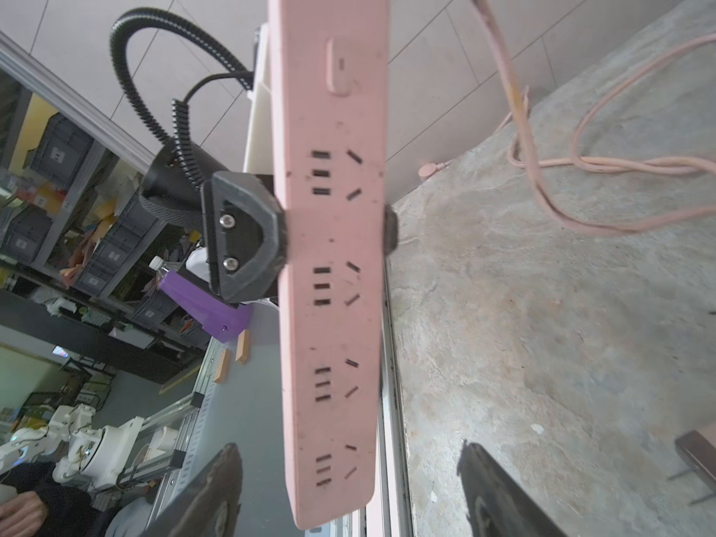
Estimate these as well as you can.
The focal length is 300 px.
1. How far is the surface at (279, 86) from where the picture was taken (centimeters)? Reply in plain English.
The distance between the lens and the surface at (279, 86) is 11 centimeters.
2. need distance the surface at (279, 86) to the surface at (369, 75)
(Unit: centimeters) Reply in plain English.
The estimated distance from the surface at (369, 75) to the surface at (279, 86) is 4 centimeters.
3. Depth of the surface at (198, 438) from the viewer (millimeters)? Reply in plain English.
The surface at (198, 438) sits 609 millimeters from the camera.
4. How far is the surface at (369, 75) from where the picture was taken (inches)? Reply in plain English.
The depth of the surface at (369, 75) is 5 inches.
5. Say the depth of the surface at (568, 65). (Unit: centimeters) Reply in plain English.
The camera is separated from the surface at (568, 65) by 51 centimeters.
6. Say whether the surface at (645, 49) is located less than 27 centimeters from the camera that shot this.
No.
